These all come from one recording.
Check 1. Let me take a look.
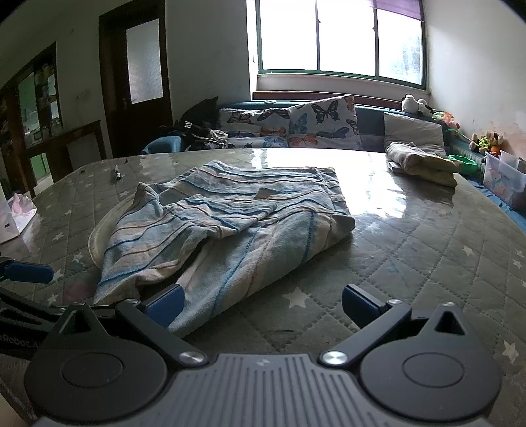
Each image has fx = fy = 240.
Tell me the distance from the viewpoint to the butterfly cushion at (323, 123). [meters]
1.78
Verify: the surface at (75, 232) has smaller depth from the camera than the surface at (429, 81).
yes
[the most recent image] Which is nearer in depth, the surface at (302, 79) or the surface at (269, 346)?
surface at (269, 346)
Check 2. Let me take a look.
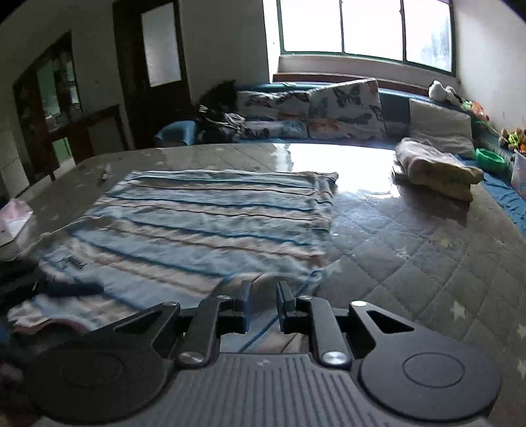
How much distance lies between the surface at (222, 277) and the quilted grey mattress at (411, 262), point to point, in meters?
0.21
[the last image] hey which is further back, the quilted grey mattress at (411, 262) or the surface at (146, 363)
quilted grey mattress at (411, 262)
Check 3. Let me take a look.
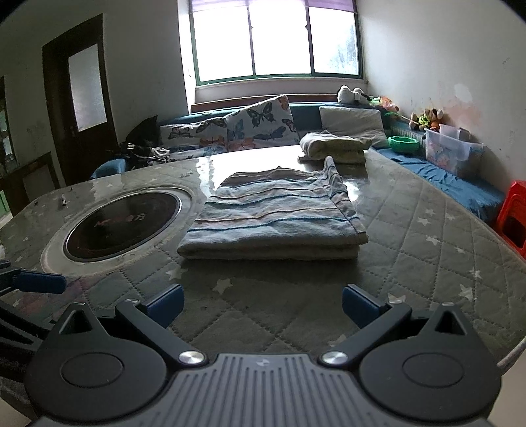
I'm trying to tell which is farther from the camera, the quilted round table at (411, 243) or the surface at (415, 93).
surface at (415, 93)
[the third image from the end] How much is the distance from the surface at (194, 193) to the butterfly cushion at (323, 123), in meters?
1.70
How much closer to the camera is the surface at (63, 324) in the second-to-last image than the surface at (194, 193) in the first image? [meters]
0.21
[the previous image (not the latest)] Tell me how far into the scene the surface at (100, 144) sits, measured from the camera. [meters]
2.53
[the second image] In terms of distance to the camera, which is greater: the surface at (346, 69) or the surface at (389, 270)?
surface at (346, 69)
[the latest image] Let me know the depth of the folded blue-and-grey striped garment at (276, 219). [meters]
0.27
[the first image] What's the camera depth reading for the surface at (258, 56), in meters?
2.33
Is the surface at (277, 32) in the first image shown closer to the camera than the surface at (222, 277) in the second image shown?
no
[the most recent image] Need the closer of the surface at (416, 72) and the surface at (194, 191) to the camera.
surface at (194, 191)
